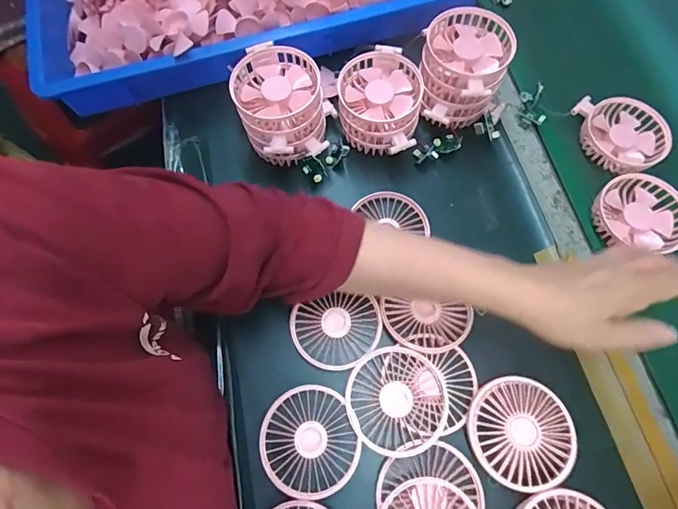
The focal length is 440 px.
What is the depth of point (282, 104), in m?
0.44
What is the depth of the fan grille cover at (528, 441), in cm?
38.3
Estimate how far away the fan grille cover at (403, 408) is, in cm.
40.0
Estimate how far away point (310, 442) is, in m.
0.39
